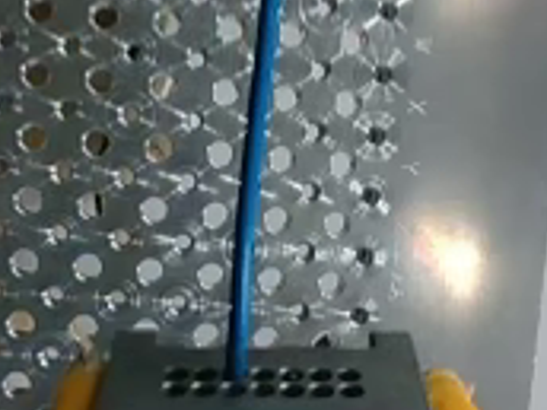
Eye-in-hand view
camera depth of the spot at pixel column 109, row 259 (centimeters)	30.6
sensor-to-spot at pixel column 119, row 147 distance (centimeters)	30.4
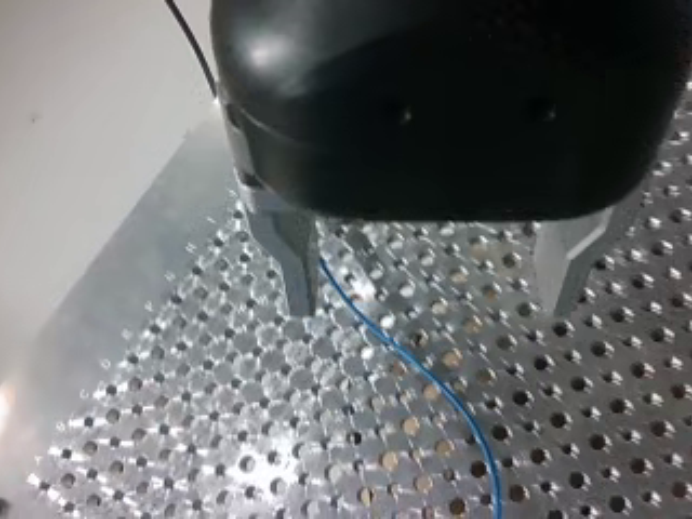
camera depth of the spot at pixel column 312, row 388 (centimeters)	34.0
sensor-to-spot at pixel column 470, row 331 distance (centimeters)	33.0
